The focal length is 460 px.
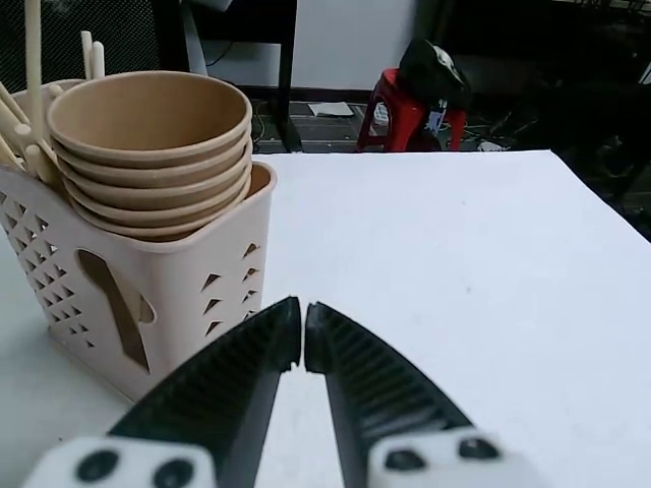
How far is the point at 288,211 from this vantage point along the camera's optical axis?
0.42 meters

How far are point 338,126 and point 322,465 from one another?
1.43 m

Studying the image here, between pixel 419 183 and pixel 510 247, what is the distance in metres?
0.11

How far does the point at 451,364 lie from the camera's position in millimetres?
317

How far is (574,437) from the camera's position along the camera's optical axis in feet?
0.93

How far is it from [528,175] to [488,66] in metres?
1.22

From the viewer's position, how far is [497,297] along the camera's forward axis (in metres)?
0.36

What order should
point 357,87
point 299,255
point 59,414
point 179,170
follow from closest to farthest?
1. point 179,170
2. point 59,414
3. point 299,255
4. point 357,87

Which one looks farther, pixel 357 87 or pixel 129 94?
pixel 357 87

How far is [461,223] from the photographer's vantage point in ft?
1.40

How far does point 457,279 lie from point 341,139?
1.23m

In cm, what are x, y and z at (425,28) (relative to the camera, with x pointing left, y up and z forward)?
(-34.3, 67.4, 151.9)

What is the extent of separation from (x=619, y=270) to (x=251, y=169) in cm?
35.1

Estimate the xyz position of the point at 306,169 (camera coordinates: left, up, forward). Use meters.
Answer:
(0.014, 0.067, 0.474)

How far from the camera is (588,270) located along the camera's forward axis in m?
0.39

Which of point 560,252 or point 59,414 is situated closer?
point 59,414

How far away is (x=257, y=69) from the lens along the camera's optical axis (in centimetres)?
153.6

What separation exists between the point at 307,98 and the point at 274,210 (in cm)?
131.8

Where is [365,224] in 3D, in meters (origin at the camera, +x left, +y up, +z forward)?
(-0.041, 0.010, 0.418)

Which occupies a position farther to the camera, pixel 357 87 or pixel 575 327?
pixel 357 87

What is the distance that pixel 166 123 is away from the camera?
0.673 ft

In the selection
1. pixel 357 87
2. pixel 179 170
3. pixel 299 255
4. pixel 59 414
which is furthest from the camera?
pixel 357 87

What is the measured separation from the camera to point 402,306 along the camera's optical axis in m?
0.35
